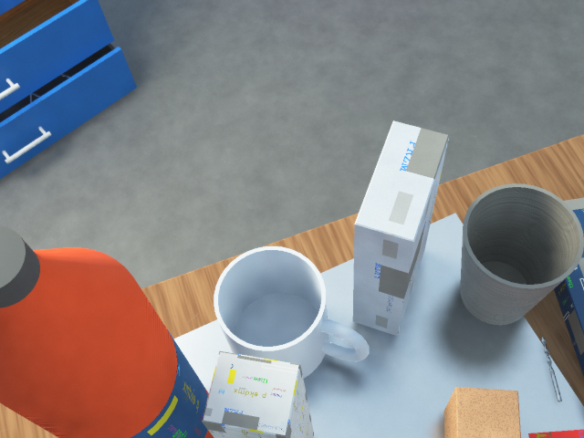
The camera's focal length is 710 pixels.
Input: Checking: how far is the cup located at (516, 251) from my camera right now?
Output: 58.5 cm.
Input: which of the box located at (256, 399) and point (201, 132) does the camera see from farther away
Output: Point (201, 132).
Input: how far between point (298, 34) and the box located at (256, 399)
Output: 158.6 cm.
Input: Less than 80 cm between the lens and point (298, 34)? True or false?
Output: False.
Input: Which of point (302, 403) and point (23, 276) is at the greater distance from the camera?
Output: Point (302, 403).
Input: Next: depth of point (217, 250) minus depth of point (477, 416).
Output: 109.3 cm.
